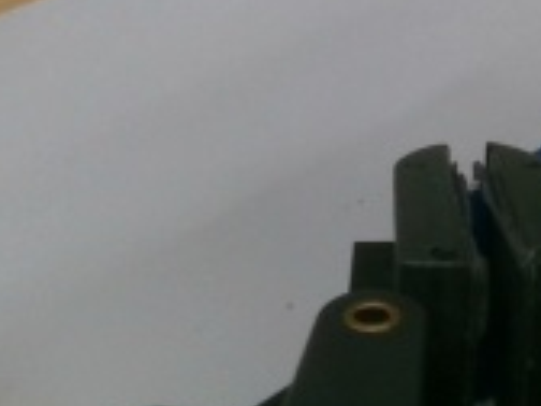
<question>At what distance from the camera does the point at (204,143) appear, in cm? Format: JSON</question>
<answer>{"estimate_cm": 29.2}</answer>
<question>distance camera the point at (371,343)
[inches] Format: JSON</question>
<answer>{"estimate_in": 2.7}</answer>
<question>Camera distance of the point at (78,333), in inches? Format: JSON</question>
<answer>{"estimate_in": 10.1}</answer>
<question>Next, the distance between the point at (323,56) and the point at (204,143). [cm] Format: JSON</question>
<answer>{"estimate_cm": 6.7}</answer>
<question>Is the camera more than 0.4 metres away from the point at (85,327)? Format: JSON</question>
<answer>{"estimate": false}</answer>
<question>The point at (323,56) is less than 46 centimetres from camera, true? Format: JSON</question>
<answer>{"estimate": true}</answer>
